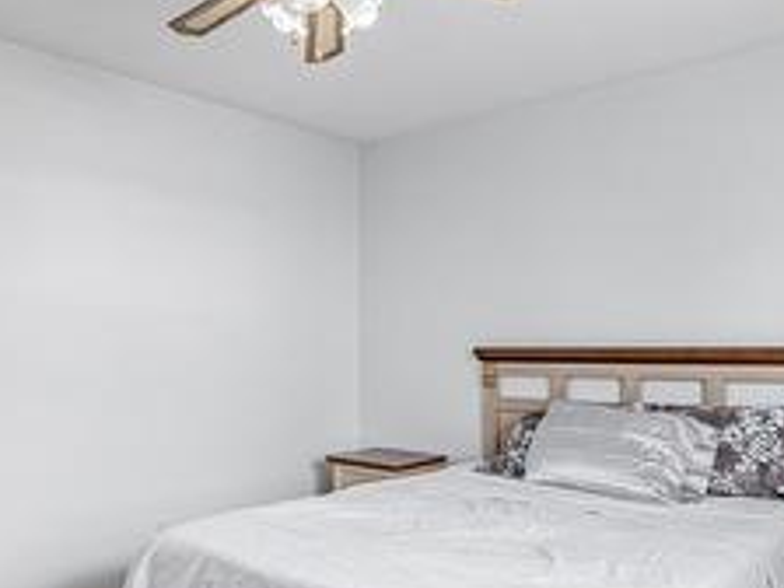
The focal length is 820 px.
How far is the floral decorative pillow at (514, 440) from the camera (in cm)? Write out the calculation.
Opposite edges: (528, 413), (508, 477)
Physical size ≈ 31.0 cm
Size in the image = √((528 - 508)² + (477 - 413)²) = 67 px
Distance from the camera = focal length · physical size / size in the image = 820 · 31.0 / 67 = 379.4 cm
